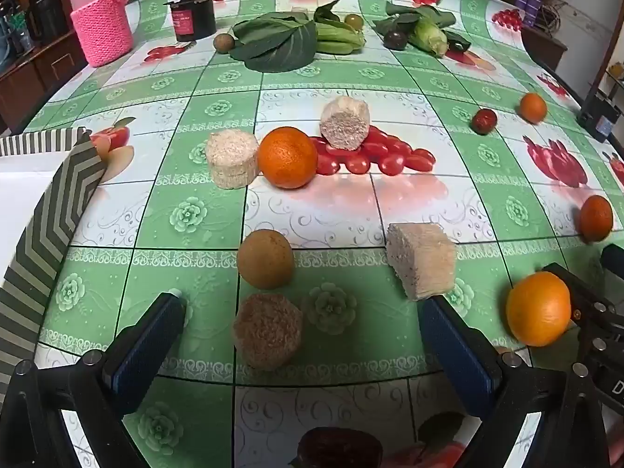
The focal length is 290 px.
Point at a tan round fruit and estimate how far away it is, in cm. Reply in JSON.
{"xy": [265, 260], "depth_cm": 10.8}
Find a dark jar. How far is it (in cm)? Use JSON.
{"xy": [193, 14], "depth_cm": 27.0}
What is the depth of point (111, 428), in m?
0.040
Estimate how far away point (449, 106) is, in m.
0.206
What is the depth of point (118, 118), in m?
0.199
